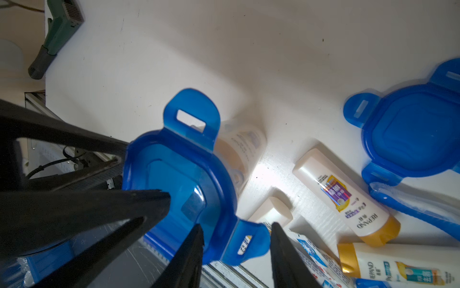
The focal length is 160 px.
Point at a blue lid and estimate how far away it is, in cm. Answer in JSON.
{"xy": [409, 122], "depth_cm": 15.9}
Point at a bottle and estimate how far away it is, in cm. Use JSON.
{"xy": [365, 215], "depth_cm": 17.4}
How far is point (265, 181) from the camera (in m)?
0.231
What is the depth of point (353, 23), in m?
0.166
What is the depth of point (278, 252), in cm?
8.0
